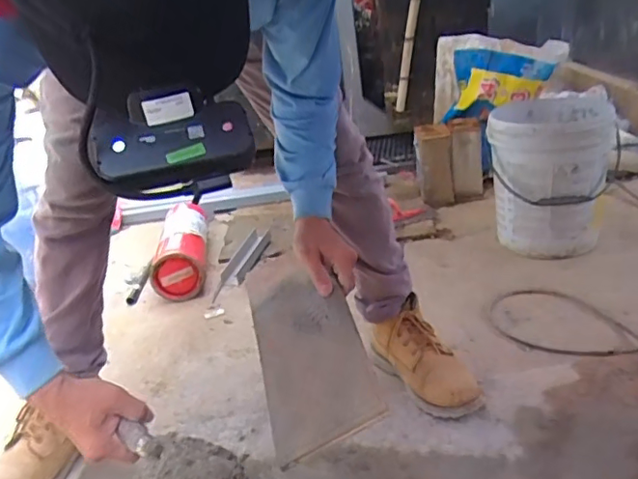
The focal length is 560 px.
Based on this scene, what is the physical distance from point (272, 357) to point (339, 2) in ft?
5.981

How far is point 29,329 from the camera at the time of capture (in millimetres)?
636

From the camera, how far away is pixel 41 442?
0.912 m

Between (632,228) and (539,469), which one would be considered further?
(632,228)

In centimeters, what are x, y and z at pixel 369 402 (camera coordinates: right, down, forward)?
(5.2, 16.8, 57.8)

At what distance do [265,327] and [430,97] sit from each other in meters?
1.826

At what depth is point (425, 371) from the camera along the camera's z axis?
3.138 ft

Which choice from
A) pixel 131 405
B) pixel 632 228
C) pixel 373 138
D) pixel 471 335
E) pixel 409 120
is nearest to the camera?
pixel 131 405

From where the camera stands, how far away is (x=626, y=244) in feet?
4.709

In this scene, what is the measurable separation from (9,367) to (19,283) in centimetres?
9.2

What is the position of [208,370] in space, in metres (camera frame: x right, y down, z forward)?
(-0.228, 0.269, 1.167)

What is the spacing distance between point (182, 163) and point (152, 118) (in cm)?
3.9

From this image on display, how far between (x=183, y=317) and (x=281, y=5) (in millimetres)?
935

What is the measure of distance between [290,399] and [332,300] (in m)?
0.141

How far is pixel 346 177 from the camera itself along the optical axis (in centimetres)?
89.3

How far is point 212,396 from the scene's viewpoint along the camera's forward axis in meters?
1.104

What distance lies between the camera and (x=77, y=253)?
0.895 meters

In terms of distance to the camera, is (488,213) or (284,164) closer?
(284,164)

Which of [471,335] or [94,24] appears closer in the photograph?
[94,24]

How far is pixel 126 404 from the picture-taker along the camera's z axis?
25.67 inches

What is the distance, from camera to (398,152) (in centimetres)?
228.8

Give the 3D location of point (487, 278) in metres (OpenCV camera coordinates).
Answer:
(0.414, 0.096, 1.356)

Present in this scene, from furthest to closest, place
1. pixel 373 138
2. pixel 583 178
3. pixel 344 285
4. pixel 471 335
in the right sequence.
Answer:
1. pixel 373 138
2. pixel 583 178
3. pixel 471 335
4. pixel 344 285
